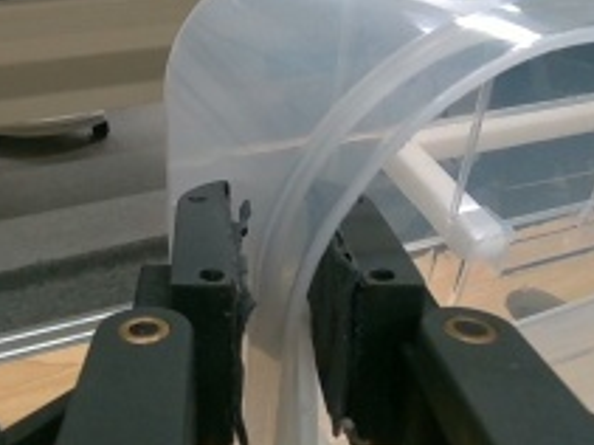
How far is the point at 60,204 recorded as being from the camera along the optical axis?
1552mm

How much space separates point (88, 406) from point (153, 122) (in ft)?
6.514

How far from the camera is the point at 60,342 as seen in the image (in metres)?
1.187

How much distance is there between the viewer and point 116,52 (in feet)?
4.140

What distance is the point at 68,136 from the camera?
1844 mm

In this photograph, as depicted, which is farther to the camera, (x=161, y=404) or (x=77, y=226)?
(x=77, y=226)

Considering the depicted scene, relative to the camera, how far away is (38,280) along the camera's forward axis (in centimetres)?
131.9

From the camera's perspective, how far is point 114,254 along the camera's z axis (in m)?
1.421

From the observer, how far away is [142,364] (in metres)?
0.067

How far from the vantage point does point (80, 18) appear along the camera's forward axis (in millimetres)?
1189

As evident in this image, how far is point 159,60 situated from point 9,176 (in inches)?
25.11

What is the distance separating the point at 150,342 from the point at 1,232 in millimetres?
1546

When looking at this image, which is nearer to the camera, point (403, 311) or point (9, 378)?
point (403, 311)

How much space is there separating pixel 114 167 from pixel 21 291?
544mm

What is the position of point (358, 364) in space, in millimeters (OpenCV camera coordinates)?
(8, 19, 85)

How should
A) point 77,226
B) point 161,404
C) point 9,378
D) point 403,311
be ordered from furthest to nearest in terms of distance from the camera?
point 77,226
point 9,378
point 403,311
point 161,404

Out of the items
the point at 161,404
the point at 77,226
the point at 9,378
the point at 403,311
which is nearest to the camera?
the point at 161,404

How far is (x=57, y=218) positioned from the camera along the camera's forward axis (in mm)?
1514

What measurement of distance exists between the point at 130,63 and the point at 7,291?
0.572m

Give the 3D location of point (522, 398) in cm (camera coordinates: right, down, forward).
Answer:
(2.3, 1.8, 6.8)

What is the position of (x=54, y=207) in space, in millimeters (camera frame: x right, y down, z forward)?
(-639, -40, 1542)

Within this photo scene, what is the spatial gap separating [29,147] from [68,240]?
0.491m
